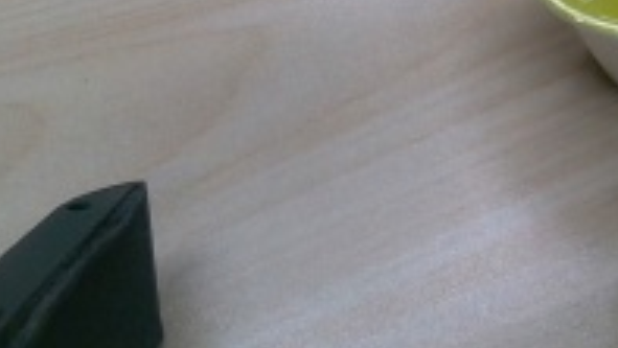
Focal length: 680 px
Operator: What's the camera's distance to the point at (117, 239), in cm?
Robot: I'd estimate 7.9 centimeters.
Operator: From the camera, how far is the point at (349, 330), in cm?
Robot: Looks like 10.9 centimeters.
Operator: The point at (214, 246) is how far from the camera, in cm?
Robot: Close to 11.7 centimeters.
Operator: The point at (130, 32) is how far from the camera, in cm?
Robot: Estimated at 14.0 centimeters.
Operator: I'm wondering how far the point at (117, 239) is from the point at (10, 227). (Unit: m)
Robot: Just about 0.051 meters.
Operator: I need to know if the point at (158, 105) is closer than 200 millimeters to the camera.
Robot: yep
